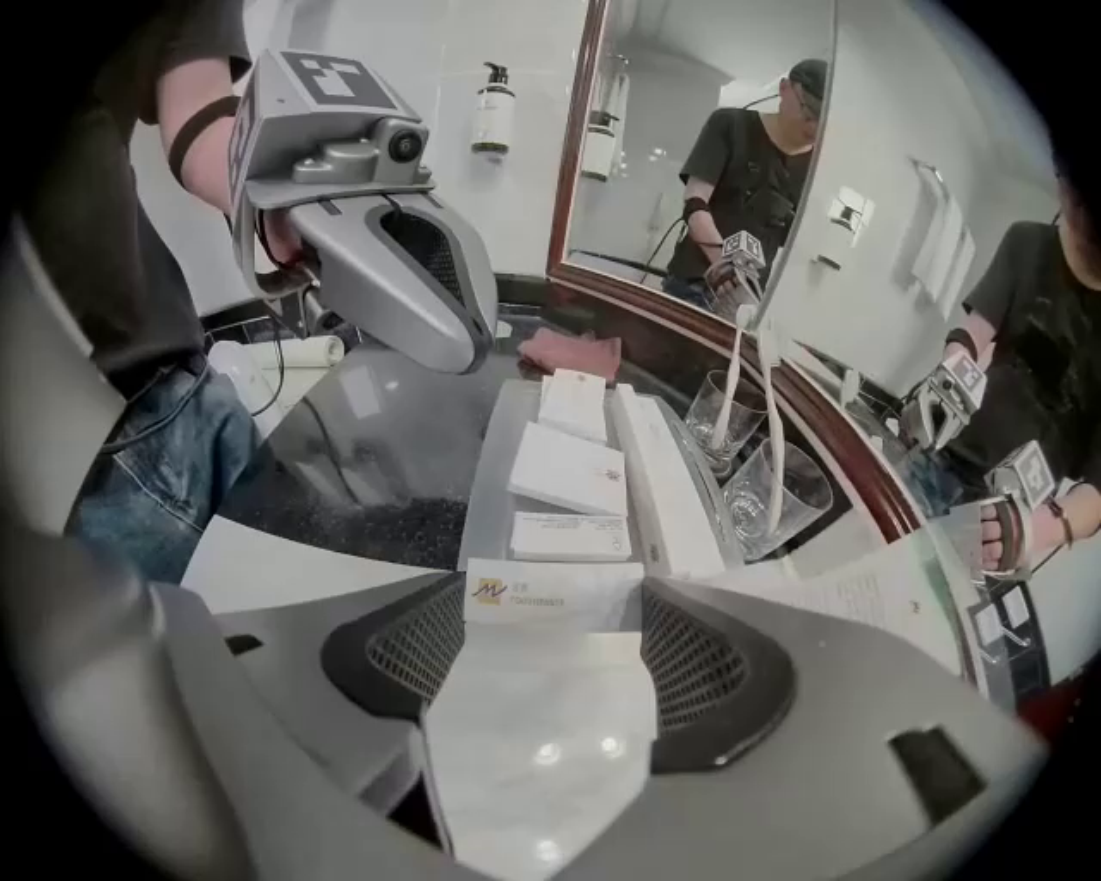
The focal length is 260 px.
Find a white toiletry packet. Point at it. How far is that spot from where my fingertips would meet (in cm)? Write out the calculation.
Where the fingertips would meet: pixel (537, 568), depth ≈ 10.7 cm
White toiletry packet: pixel (541, 537), depth ≈ 15.7 cm
Forward = object depth − fingertip depth = 15.7 − 10.7 = 5.0 cm
Right of the fingertips ≈ -0.1 cm
Down from the fingertips ≈ 0.4 cm
Straight-line distance = √(forward² + right² + down²) = √(5.0² + (-0.1)² + 0.4²) = 5.0 cm
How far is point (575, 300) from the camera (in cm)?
46.1
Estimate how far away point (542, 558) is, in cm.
14.9
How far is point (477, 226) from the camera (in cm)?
40.0
